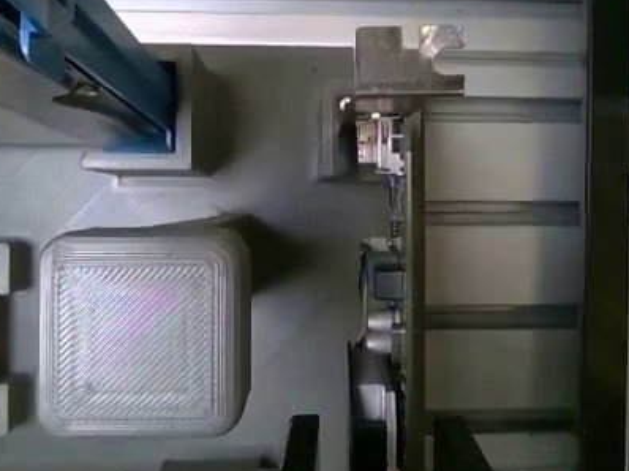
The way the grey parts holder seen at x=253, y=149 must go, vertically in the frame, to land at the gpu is down.
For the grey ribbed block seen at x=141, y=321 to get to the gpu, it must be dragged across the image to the right.
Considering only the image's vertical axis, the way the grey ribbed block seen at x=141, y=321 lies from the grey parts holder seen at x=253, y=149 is down.
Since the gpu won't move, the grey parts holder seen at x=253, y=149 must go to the right in the image to meet it.
